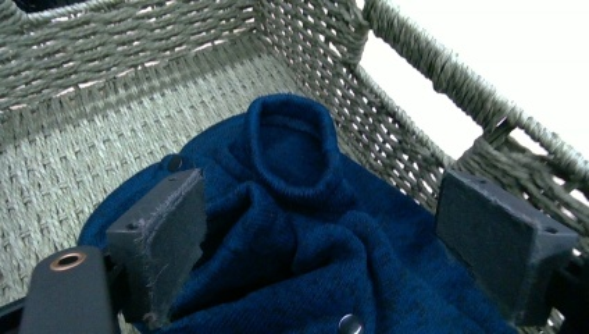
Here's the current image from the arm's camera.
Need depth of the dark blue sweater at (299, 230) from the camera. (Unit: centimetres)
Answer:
15.4
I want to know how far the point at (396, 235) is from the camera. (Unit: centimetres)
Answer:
17.7
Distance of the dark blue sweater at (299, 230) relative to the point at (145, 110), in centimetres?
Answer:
17.9
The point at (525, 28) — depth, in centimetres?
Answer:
33.3
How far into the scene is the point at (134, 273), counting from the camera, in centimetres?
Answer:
6.5
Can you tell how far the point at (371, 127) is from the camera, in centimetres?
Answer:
19.9
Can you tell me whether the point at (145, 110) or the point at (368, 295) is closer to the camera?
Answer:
point at (368, 295)
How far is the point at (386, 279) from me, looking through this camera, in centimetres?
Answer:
14.2
